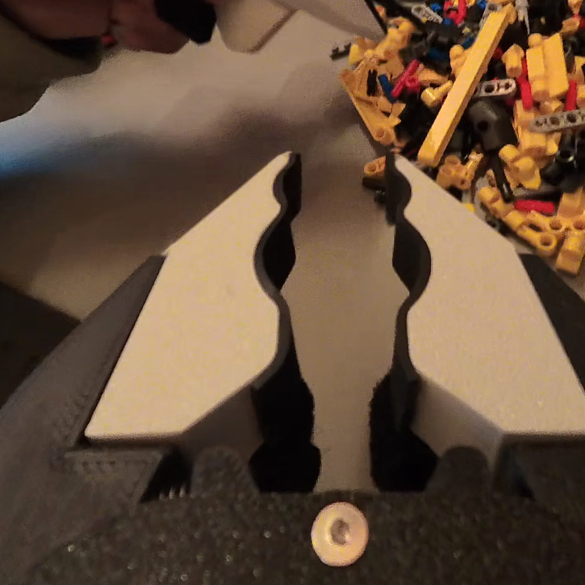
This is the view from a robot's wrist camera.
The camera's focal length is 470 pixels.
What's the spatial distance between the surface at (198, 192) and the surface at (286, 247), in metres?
0.184
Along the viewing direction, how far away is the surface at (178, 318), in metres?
0.085
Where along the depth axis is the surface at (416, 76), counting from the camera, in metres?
0.223
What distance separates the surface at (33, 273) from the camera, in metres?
0.306
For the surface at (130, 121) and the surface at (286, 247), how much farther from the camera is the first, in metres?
0.221
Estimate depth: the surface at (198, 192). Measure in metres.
0.277
